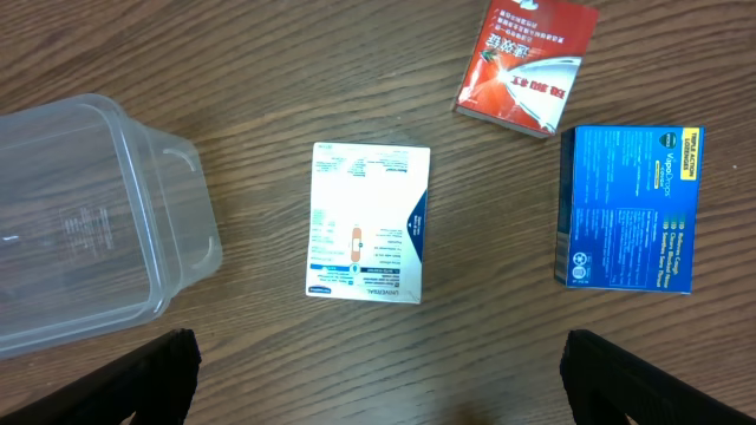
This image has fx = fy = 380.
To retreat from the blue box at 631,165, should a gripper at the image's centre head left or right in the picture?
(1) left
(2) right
1
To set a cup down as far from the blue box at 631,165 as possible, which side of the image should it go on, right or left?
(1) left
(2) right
1
